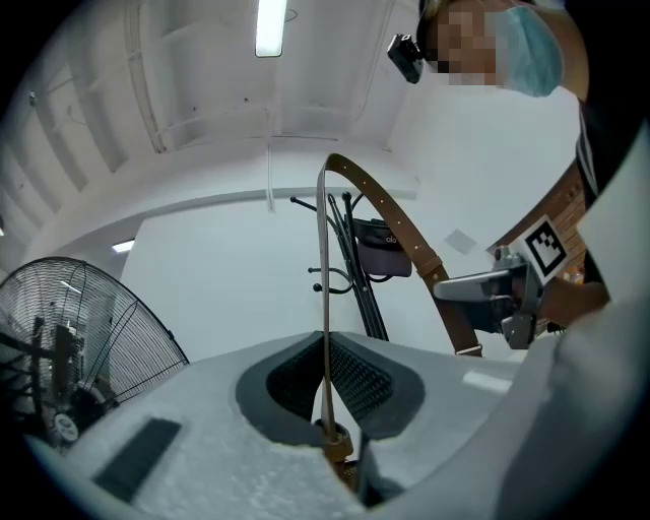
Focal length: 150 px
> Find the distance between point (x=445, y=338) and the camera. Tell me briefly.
Roughly 640 mm from the viewpoint.
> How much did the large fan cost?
Can't tell from the photo.
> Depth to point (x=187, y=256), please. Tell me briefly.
Depth: 675 mm.
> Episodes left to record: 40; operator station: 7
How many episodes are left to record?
There are 40 episodes left to record.
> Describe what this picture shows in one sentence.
A wide-angle gripper camera view shows a brown belt held up in the gripper's jaws, with a masked person holding another gripper, a black coat stand and a large fan in a white room.
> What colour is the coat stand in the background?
The coat stand is black.
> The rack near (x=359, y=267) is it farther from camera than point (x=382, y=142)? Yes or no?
No
